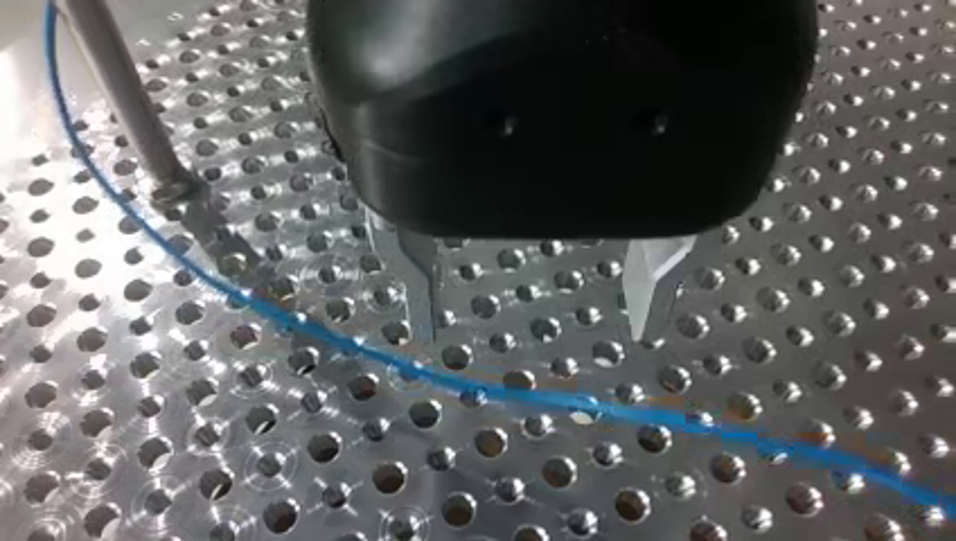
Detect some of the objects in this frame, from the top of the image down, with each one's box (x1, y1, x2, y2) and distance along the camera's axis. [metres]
- blue cable: [45, 0, 956, 516]; 0.194 m
- metal rod: [59, 0, 194, 203]; 0.184 m

